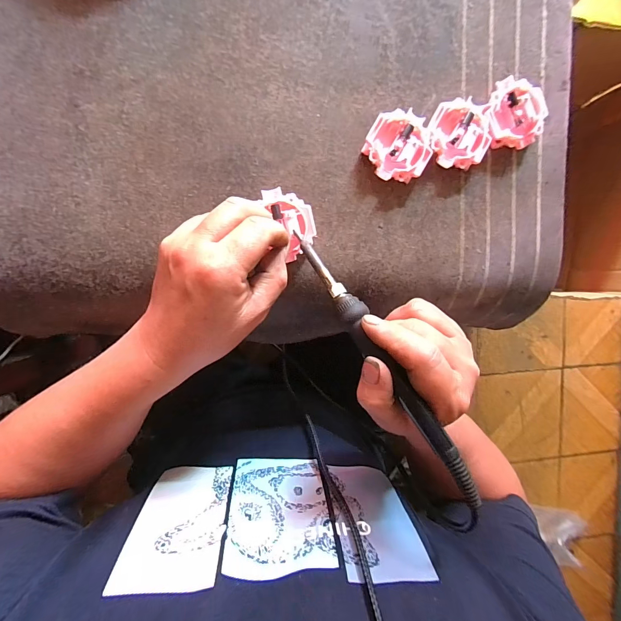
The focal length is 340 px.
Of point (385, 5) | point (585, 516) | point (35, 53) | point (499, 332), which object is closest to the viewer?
point (35, 53)

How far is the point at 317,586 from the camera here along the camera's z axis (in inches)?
8.36

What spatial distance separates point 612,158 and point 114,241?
2.802ft

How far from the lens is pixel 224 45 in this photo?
26.0 centimetres

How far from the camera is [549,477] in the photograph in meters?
1.141

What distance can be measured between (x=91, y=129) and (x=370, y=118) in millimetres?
214

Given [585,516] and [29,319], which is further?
[585,516]

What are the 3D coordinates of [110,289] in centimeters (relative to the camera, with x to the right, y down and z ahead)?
(-15.7, -1.6, 26.8)

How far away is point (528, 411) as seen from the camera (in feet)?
3.635

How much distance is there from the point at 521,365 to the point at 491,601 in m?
1.036

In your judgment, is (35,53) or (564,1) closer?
(35,53)

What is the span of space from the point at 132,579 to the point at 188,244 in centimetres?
20.5

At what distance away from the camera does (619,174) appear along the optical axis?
0.638 m

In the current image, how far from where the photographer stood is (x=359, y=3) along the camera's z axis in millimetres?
272

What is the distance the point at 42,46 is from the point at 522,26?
381 millimetres

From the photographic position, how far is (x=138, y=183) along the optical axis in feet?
0.854

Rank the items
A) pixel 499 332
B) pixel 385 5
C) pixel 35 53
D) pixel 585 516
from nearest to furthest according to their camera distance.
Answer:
pixel 35 53 < pixel 385 5 < pixel 499 332 < pixel 585 516

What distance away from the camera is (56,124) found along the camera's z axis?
0.249 meters

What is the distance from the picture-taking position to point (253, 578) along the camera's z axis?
0.217 meters

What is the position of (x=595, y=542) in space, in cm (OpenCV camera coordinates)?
(100.9, 82.3, 121.4)

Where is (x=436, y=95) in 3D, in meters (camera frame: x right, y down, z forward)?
(0.106, -0.181, 0.288)

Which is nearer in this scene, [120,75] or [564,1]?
[120,75]

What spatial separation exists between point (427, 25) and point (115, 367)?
36.4cm
